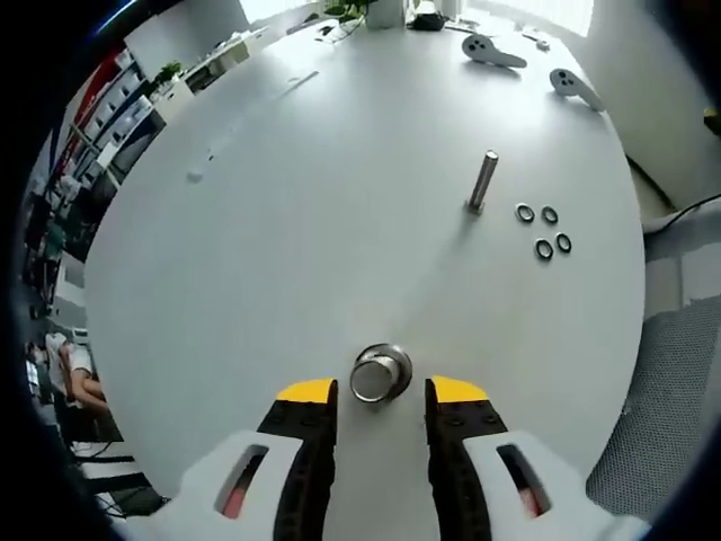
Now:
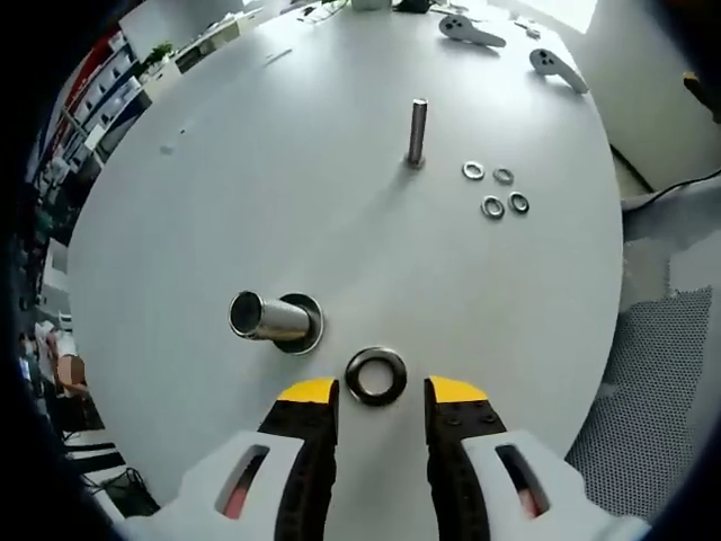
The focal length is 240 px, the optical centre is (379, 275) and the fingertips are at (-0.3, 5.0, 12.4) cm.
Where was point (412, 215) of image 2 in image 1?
[478, 260]
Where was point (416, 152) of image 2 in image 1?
[478, 198]
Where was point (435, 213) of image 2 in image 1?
[497, 257]
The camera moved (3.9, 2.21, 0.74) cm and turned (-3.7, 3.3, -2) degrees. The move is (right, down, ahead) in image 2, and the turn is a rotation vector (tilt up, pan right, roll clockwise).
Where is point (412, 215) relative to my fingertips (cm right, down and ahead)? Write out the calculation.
Match in image 1: (478, 260)
Lens distortion: too large to triangulate
Depth ~ 15.6 cm
Right of the camera = (x - centre x) * depth / focal length = (412 - 379) * 15.6 / 240 = 2.1 cm
Down from the camera = (y - centre y) * depth / focal length = (215 - 275) * 15.6 / 240 = -3.9 cm
Offset = (right, down, depth) - fingertips = (2.1, -3.9, 15.6) - (-0.3, 5.0, 12.4) = (2.4, -8.9, 3.2) cm
Would closing now pinch that exact spot? no
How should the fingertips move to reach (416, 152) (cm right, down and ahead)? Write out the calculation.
Match in image 1: (478, 198)
Lens distortion: too large to triangulate
Depth ~ 15.3 cm
Right of the camera ~ 2.6 cm
Down from the camera ~ -8.7 cm
Offset = (right, down, depth) - fingertips = (2.6, -8.7, 15.3) - (-0.3, 5.0, 12.4) = (2.9, -13.7, 2.9) cm
Would closing now pinch that exact spot? no
